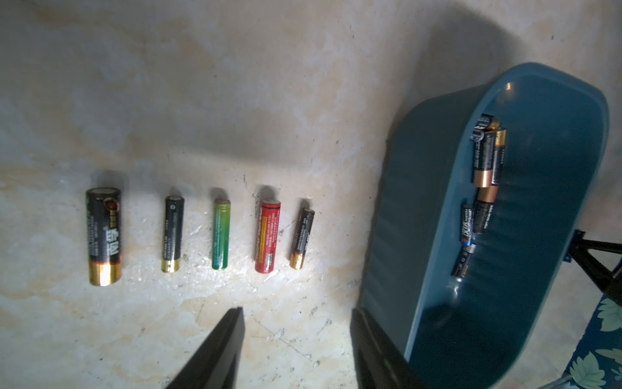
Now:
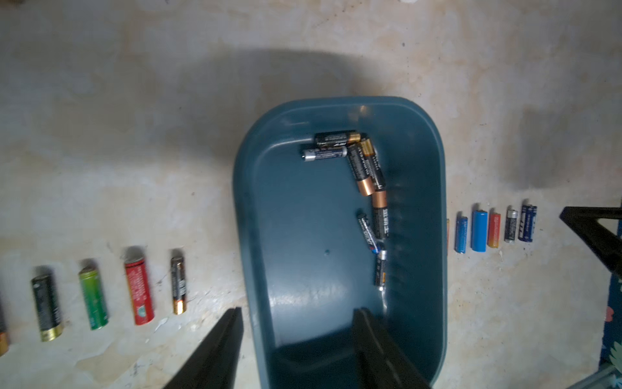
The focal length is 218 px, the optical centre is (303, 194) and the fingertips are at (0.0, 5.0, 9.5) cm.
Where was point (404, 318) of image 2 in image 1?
[476, 314]
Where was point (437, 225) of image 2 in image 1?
[561, 231]
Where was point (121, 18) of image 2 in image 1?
out of view
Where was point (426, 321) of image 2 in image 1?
[508, 321]
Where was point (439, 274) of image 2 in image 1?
[547, 276]
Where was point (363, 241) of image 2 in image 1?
[457, 231]
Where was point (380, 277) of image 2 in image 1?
[462, 269]
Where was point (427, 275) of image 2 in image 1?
[527, 277]
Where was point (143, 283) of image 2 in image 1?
[276, 229]
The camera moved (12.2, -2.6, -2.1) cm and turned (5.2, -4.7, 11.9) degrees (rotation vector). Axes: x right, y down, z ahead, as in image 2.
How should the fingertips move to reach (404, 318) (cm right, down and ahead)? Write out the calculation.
Same point in image 1: (476, 314)
Lens distortion: small
Without the rotation = (476, 314) rotated by (-5.2, 4.7, -11.9) degrees = (544, 306)
Shift in x = 544 − 404 = 140 px
Pixels from centre = 544 − 303 = 241 px
Depth = (focal length × move right − pixels from centre × move ahead) / shift = (218 × 12.2 − 241 × (-2.1)) / 140 = (2659.6 − (-506.1)) / 140 = 3165.7 / 140 = 22.6 cm
Right of the camera ≈ 10.5 cm
Down from the camera ≈ 12.1 cm
Offset = (right, down, depth) − fingertips = (10.5, 12.1, 22.6) − (0.0, 5.0, 9.5) = (10.5, 7.1, 13.1) cm
Is that point where the fingertips would close? no
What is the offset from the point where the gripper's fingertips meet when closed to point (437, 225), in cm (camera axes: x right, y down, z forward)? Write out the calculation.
Same point in image 1: (561, 231)
Lens distortion: small
Without the rotation = (561, 231) rotated by (-5.2, 4.7, -11.9) degrees = (616, 194)
Shift in x = 616 − 437 = 179 px
Pixels from centre = 616 − 303 = 313 px
Depth = (focal length × move right − pixels from centre × move ahead) / shift = (218 × 12.2 − 313 × (-2.1)) / 179 = (2659.6 − (-657.3)) / 179 = 3316.9 / 179 = 18.5 cm
Right of the camera ≈ 11.5 cm
Down from the camera ≈ 2.4 cm
Offset = (right, down, depth) − fingertips = (11.5, 2.4, 18.5) − (0.0, 5.0, 9.5) = (11.5, -2.6, 9.0) cm
Is that point where the fingertips would close? no
